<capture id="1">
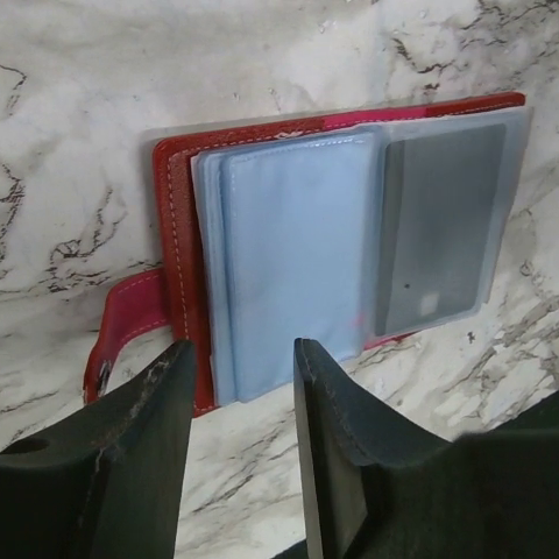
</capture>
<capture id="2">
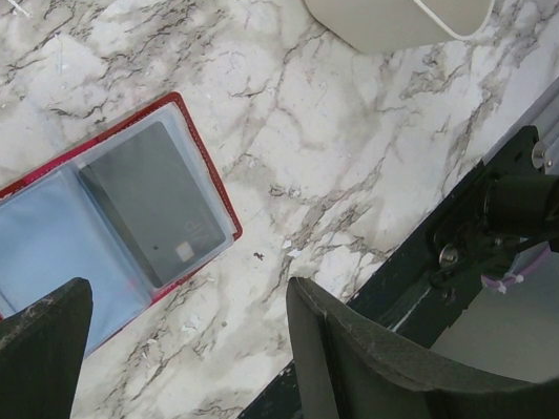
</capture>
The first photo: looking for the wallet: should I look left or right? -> right
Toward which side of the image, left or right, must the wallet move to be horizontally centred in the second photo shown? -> right
